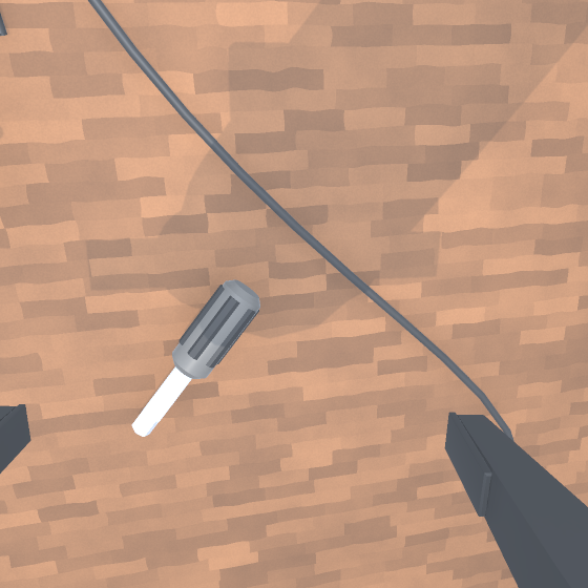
The spot at (374, 527) sits deeper in the scene than the screwdriver at (203, 347), by 73 mm.
The distance from the camera to the spot at (156, 132) comes out to 204 mm.
Seen from the camera, the spot at (375, 177) lies at a depth of 226 mm.
Comparing how far the spot at (235, 422) and the spot at (2, 81) are from the camera, the farther is the spot at (235, 422).
Along the camera's viewing axis, the spot at (246, 298) is 212 mm out.
The estimated depth of the spot at (58, 0) from the camera is 185 mm.
